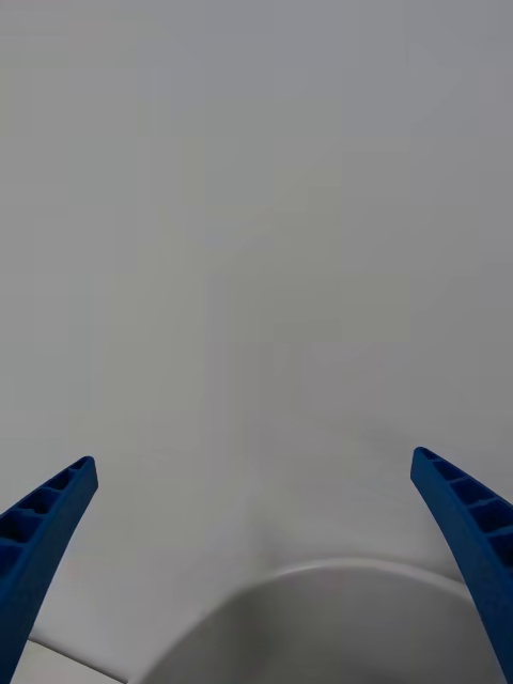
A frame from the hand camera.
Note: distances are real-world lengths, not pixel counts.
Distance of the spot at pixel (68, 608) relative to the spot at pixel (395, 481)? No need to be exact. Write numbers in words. Nine inches
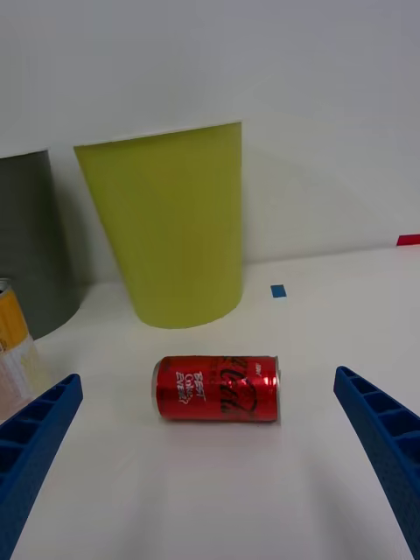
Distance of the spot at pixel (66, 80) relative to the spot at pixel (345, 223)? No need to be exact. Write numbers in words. Eighteen inches
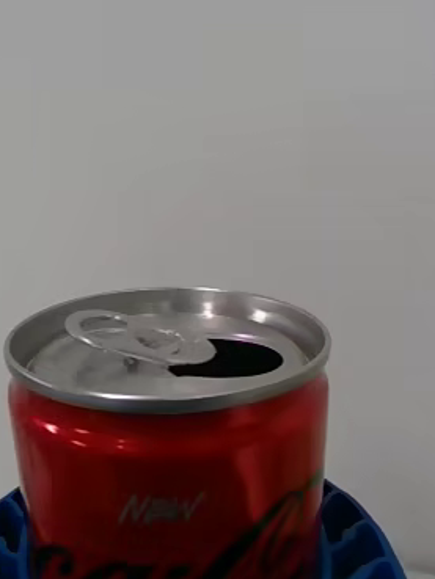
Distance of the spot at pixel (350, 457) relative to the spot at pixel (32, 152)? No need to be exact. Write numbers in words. Eight inches
